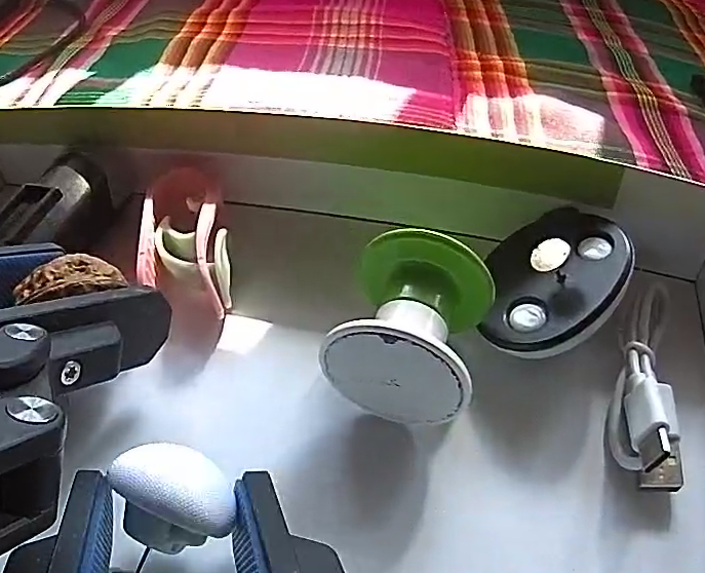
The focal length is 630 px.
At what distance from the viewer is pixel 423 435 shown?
14.5cm

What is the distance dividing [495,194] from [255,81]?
0.120m

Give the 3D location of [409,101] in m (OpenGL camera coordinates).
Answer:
(0.025, 0.071, -0.237)

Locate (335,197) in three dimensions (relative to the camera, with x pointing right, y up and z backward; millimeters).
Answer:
(-5, 26, -184)

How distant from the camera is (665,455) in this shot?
0.122 meters

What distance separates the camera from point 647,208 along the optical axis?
0.536ft

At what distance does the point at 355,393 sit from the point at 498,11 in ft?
0.800

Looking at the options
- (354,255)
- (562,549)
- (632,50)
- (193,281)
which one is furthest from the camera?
(632,50)

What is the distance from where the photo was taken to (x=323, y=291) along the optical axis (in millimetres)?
172

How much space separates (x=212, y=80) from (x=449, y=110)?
9.6 centimetres

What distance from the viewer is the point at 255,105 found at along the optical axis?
0.753ft

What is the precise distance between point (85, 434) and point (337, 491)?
0.205 feet

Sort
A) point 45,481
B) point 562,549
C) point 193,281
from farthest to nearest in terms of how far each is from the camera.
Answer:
1. point 193,281
2. point 562,549
3. point 45,481

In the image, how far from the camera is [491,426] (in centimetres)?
14.7

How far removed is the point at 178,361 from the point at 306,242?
52 mm

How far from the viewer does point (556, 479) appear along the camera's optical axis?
13.8cm

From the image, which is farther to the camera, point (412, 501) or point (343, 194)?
point (343, 194)

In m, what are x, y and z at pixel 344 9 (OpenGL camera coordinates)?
(0.003, 0.134, -0.291)

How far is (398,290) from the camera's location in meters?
0.145

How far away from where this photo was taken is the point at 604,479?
0.453ft

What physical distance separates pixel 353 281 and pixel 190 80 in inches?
5.09

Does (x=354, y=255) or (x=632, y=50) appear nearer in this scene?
(x=354, y=255)

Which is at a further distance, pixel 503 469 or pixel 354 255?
pixel 354 255
